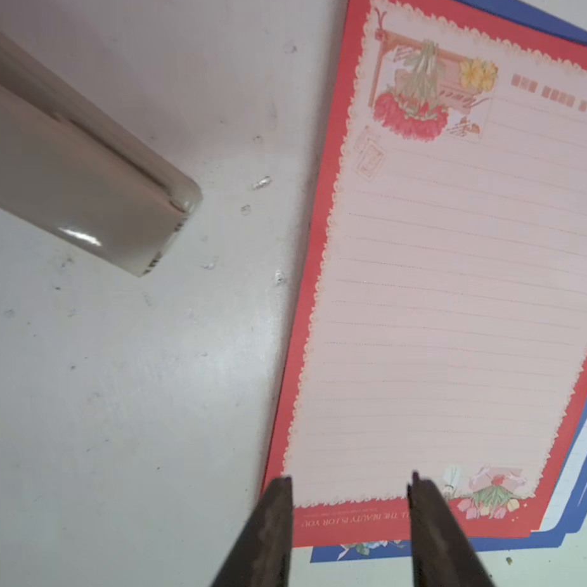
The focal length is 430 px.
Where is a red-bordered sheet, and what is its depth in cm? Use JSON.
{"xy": [474, 284], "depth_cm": 20.2}
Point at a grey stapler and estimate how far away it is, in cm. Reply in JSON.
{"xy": [2, 154], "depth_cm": 10.9}
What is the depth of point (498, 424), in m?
0.232
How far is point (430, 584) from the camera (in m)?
0.076
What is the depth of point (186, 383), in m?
0.184
